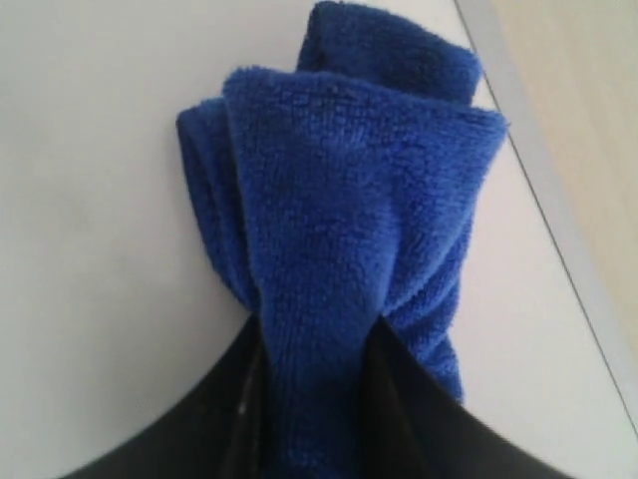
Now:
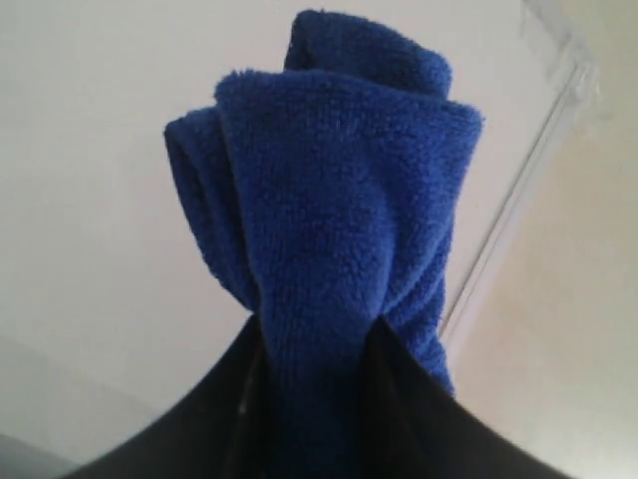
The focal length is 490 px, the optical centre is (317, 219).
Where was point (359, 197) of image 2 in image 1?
moved
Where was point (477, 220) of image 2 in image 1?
out of view
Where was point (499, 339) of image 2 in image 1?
out of view
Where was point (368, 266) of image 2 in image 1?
moved
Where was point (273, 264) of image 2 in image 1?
moved
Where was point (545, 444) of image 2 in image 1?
out of view
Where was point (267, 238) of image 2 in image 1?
moved
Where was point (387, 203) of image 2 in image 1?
moved
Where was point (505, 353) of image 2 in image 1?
out of view
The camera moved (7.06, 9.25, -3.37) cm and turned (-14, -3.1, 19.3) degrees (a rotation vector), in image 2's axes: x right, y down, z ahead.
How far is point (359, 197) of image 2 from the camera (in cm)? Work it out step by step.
In image 1: it moved, so can't triangulate
Estimated depth ≈ 8.9 cm
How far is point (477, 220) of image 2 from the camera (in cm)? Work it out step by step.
In image 1: out of view, so can't triangulate
Estimated depth ≈ 25.4 cm
